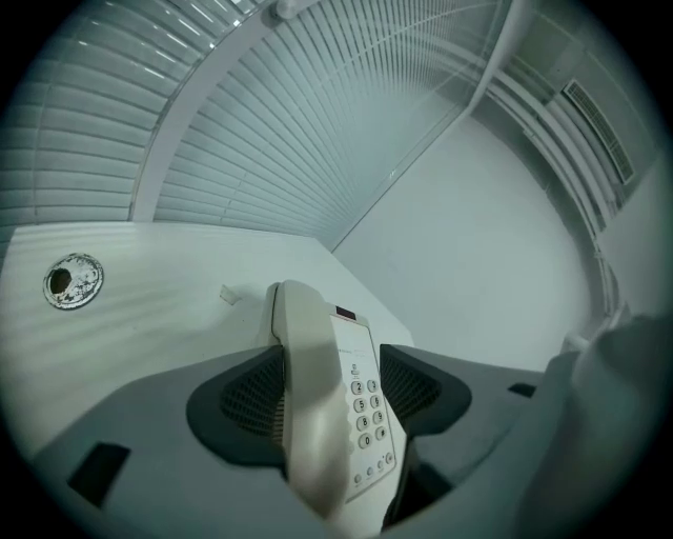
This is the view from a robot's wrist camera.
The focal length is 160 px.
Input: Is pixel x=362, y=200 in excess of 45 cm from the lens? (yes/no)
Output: yes
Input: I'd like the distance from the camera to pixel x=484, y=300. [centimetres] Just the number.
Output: 98.6
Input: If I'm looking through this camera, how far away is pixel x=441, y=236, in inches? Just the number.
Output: 40.3
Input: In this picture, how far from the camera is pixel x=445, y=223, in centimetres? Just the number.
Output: 100.4
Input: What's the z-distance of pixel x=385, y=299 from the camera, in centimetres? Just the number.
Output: 117.6
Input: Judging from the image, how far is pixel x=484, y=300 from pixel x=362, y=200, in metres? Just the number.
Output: 1.218
